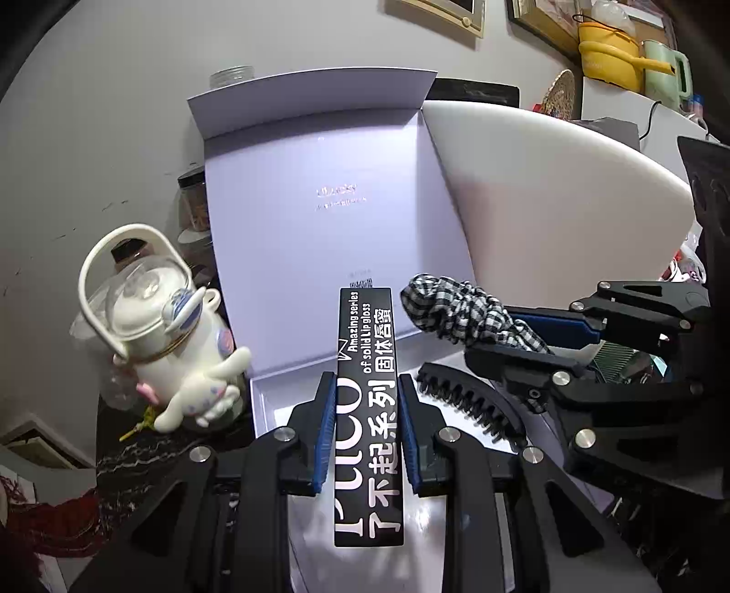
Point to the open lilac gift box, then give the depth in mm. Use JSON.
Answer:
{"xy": [320, 219], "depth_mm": 222}

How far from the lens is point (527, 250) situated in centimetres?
20.9

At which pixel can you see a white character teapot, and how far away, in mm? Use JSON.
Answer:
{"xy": [174, 338], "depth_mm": 158}

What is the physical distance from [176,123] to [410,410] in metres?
0.426

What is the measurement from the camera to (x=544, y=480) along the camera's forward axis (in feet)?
0.174

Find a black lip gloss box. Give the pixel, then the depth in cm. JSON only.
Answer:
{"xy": [370, 411], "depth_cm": 10.4}

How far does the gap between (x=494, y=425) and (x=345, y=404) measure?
0.601 feet

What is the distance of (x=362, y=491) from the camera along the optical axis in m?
0.085

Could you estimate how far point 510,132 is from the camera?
0.162 m

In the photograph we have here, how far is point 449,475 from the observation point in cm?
6.6

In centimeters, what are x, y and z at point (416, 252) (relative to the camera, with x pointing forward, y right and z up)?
(24.1, 4.7, 4.9)

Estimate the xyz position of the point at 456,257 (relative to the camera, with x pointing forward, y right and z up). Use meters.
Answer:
(0.250, 0.087, 0.048)

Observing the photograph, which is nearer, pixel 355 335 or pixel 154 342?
pixel 355 335

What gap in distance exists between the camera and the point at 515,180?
0.604 feet

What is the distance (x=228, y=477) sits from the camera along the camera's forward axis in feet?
0.206

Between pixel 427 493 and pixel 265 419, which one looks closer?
pixel 427 493

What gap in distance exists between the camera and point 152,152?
257 mm

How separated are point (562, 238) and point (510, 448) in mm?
187

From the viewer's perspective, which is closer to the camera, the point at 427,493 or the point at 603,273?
the point at 427,493

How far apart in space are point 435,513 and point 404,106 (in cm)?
37.8
